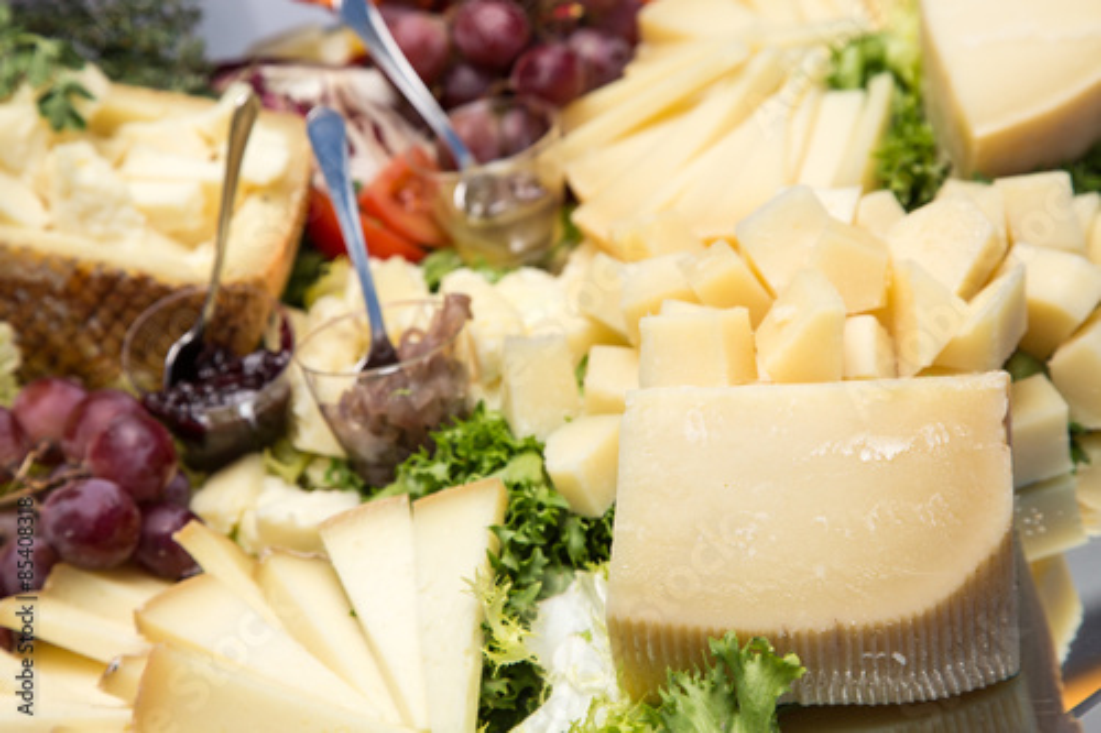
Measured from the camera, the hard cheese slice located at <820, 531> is 0.470 metres away.
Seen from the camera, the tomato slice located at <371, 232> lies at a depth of 0.705 metres.
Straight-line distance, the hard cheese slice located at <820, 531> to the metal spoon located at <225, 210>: 0.295 metres.
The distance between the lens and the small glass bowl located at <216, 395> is 0.610 metres.
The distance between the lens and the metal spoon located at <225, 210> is 0.635 metres.
